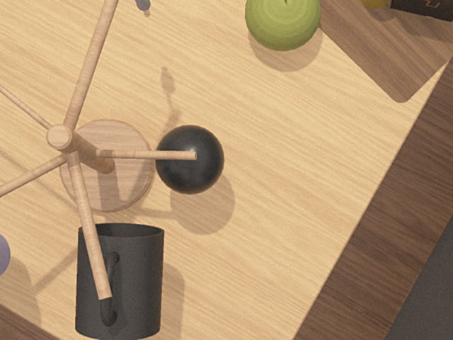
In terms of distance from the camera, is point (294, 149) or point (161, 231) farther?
point (294, 149)

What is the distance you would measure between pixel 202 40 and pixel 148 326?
1.060 feet

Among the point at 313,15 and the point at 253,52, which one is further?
the point at 253,52

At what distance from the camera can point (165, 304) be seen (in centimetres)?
75.8

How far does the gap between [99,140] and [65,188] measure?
61 mm

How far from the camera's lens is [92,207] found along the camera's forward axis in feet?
2.475

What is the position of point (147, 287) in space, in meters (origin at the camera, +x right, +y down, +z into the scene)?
(-0.068, 0.101, 0.622)

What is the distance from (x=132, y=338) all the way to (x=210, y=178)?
0.159 m

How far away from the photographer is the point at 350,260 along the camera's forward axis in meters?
1.587

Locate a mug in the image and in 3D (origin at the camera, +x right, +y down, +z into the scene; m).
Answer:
(129,286), at (-0.083, 0.099, 0.612)

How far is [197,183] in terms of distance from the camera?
0.661 metres

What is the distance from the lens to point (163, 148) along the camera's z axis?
2.178 ft

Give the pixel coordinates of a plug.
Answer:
[144,6]

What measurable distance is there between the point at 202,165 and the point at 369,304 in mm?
1028

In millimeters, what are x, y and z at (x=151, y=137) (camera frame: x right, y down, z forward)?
(-80, -35, 775)

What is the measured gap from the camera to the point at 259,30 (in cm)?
72.9

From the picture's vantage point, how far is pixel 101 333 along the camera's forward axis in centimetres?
61.4

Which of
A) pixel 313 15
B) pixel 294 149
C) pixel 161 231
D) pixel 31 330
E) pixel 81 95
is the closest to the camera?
pixel 81 95

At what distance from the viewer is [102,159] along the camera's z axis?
0.682m
